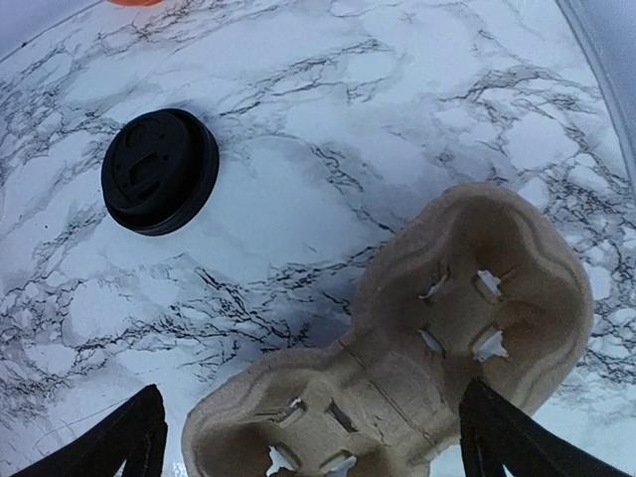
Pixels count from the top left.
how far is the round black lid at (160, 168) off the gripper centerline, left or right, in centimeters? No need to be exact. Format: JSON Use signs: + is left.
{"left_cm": 9}
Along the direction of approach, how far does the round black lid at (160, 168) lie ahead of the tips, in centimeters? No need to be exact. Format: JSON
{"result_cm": 13}
